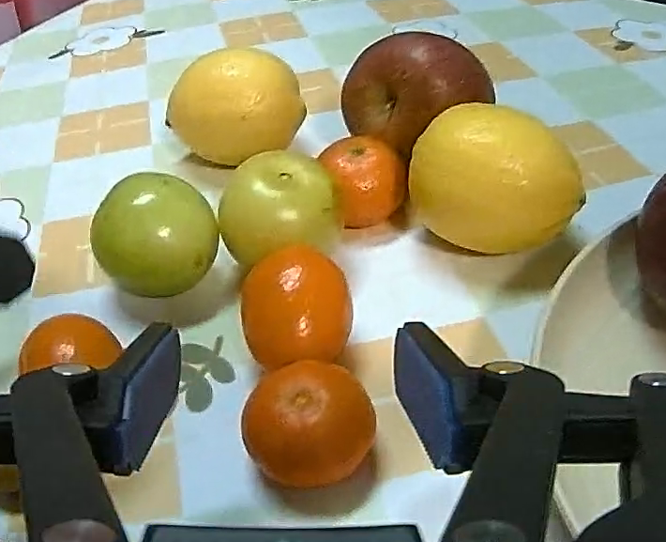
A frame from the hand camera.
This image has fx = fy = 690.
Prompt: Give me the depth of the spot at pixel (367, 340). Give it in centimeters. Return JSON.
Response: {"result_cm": 24.1}

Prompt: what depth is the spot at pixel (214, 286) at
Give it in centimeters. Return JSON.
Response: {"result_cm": 26.6}

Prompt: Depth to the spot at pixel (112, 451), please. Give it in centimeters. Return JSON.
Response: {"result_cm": 9.4}

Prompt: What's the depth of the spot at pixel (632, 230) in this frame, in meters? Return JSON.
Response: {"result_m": 0.228}

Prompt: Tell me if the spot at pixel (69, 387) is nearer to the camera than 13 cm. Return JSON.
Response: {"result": true}

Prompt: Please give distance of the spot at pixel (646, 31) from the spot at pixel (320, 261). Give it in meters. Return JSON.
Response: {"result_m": 0.328}

